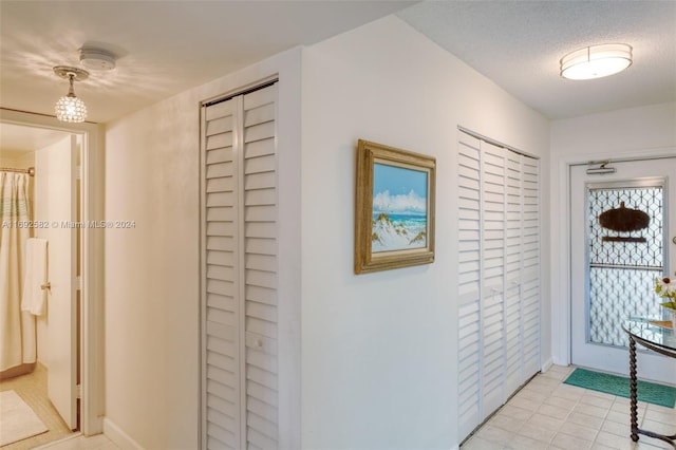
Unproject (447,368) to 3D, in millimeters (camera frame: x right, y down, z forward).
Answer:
(620, 811, 2262)

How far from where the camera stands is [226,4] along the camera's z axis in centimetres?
119

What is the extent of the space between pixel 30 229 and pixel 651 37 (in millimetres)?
5014

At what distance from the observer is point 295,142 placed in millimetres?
1476

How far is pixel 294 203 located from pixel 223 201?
0.53m

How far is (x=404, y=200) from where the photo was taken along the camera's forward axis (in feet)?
6.19

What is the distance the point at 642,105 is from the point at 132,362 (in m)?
4.41

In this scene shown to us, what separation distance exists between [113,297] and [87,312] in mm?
232

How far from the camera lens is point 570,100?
3.29 meters

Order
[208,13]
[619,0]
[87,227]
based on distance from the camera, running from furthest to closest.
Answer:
[87,227], [619,0], [208,13]

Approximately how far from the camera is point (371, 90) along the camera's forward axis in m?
1.75

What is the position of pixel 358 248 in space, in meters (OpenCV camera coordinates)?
(0.09, 0.10, 1.65)

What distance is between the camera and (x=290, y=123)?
4.90 feet

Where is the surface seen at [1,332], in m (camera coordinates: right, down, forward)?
(-3.11, 0.99, 3.69)

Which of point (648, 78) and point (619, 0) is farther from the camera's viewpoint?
point (648, 78)

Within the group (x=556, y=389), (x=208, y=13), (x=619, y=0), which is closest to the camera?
(x=208, y=13)

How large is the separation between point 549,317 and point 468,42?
113 inches

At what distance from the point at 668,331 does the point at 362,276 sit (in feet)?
6.47

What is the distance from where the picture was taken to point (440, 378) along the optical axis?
7.25 ft

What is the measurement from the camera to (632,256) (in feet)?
11.7

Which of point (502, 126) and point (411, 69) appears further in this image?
point (502, 126)

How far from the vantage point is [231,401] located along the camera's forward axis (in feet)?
5.97

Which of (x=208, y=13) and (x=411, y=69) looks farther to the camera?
(x=411, y=69)
